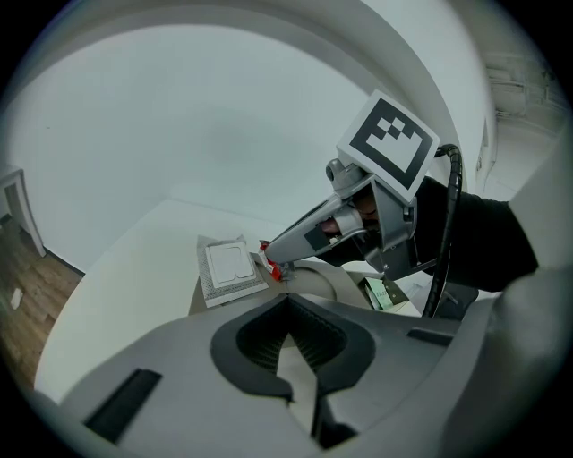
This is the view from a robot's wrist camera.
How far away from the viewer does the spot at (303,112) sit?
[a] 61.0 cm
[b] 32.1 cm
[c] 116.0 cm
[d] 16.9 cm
[b]
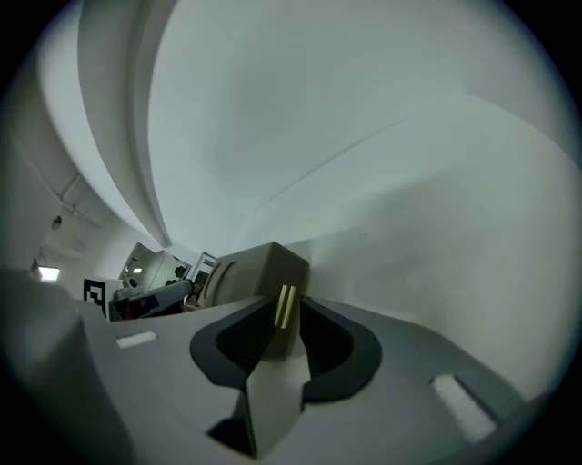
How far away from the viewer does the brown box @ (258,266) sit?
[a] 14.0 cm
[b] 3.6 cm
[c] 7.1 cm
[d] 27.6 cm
[a]
